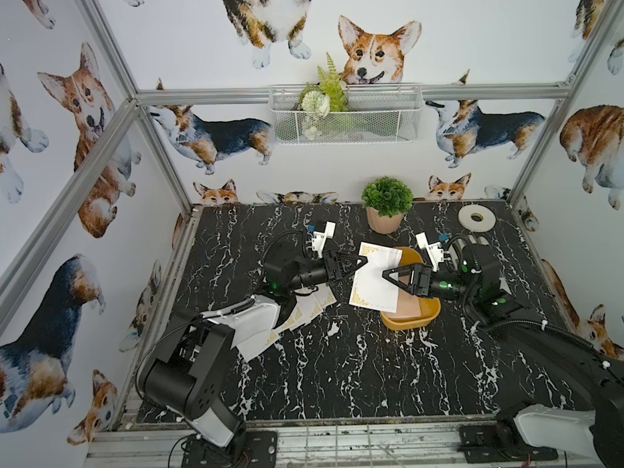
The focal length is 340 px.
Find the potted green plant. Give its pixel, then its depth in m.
(386, 200), 1.013 m
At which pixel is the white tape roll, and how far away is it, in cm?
(465, 214), 121.1 cm
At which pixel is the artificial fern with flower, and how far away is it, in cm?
(317, 101), 83.7 cm
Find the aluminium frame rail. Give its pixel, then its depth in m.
(143, 90), 0.938 m
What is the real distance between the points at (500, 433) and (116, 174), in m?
1.05
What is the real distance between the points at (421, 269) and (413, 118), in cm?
48.9
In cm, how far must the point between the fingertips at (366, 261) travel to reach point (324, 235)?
11.2
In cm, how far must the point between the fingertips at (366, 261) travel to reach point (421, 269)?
13.2
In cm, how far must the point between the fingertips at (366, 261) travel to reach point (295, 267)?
17.5
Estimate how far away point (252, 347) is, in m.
0.90
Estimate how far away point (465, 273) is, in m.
0.66
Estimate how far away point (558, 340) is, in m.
0.52
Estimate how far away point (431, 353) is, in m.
0.89
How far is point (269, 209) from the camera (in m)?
1.24
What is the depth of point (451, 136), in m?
1.08
